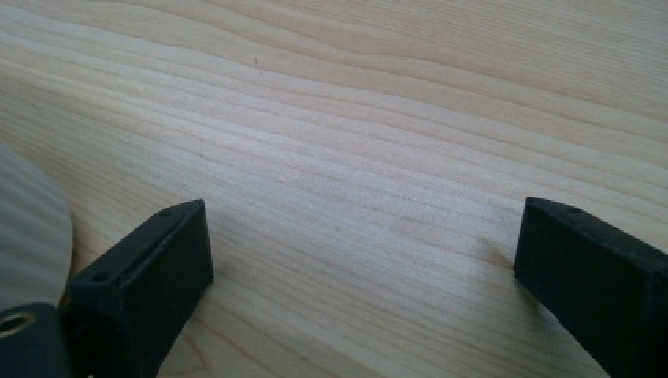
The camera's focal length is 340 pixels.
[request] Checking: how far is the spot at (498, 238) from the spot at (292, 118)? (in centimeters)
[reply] They're about 8.5 cm apart.
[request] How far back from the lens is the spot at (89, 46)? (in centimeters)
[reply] 15.2 cm or so.
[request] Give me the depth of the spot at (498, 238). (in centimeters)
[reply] I'd estimate 11.2 cm.
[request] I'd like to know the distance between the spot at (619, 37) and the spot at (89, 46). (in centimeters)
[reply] I'd say 23.7 cm.
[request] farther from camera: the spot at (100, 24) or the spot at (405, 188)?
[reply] The spot at (100, 24) is further away.
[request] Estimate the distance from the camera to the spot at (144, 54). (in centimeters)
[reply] That's 14.9 cm.
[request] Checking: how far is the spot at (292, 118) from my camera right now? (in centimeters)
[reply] Roughly 13.3 cm from the viewpoint.
